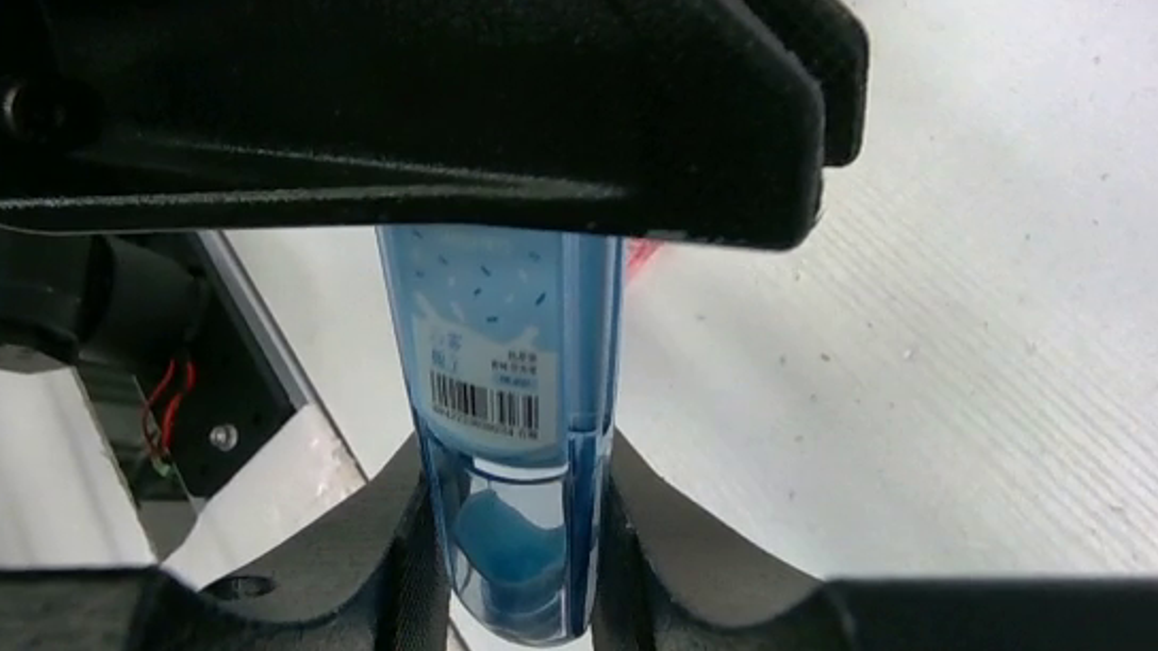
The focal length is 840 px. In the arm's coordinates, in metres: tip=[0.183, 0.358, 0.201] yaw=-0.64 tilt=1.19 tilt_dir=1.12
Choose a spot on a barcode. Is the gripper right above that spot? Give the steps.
Barcode: pixel (486, 407)
Spot straight below the gripper: (750, 479)
Gap right in the image: about 0.020 m, ignoring height (the point only appears left of the landing spot because of the viewpoint)
Gap up in the image: about -0.007 m, ignoring height (the point only appears above the landing spot because of the viewpoint)
Image right, in the arm's axes = (cos(yaw), sin(yaw)) = (cos(-0.64), sin(-0.64)) = (0.802, -0.597)
Image up, in the arm's axes = (-sin(yaw), cos(yaw)) = (0.597, 0.802)
Move = gap right * image right + gap up * image up = 0.020 * (0.802, -0.597) + (-0.007) * (0.597, 0.802) = (0.012, -0.018) m
Target = tip + move = (0.183, 0.358) + (0.012, -0.018) = (0.195, 0.340) m
Distance to move = sqrt(0.012^2 + (-0.018)^2) = 0.022 m
Lined up (within 0.02 m)? 0.022 >= 0.02, so no
